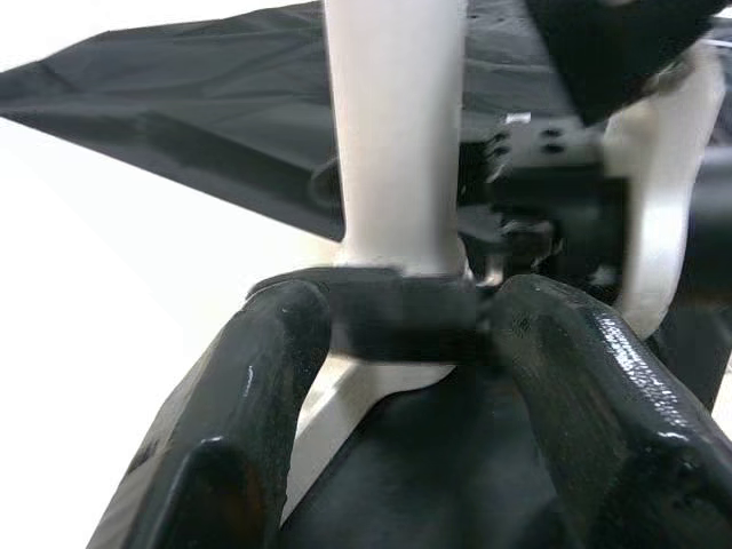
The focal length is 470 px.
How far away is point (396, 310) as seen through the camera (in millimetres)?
118

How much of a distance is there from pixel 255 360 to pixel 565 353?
0.045 metres

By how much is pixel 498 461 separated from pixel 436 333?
1.88 inches

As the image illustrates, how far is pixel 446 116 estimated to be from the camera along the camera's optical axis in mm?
116

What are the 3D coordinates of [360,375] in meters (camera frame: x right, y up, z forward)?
(-0.002, -0.030, 0.139)

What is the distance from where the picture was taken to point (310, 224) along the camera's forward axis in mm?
223

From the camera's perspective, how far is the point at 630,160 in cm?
10.5

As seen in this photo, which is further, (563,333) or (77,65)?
(77,65)

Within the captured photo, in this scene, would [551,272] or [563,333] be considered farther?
[551,272]

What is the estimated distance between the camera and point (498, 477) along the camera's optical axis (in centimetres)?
13.2

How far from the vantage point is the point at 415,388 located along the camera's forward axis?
0.154m

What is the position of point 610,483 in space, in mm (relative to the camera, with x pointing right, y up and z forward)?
(31, -27, 59)

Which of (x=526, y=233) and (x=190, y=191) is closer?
(x=526, y=233)

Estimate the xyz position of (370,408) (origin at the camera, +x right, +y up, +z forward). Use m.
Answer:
(0.001, -0.043, 0.150)

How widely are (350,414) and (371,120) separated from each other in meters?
0.085

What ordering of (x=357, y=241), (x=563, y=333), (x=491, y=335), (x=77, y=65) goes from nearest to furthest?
(x=563, y=333) < (x=491, y=335) < (x=357, y=241) < (x=77, y=65)

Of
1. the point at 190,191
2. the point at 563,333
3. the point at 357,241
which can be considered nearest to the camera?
the point at 563,333

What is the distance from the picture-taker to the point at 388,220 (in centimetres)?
12.7

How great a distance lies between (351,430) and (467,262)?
0.064 m

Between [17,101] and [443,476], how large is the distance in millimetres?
409

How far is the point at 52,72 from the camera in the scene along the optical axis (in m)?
0.392

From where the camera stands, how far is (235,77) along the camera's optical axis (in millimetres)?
365

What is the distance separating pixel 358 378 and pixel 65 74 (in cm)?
40.2
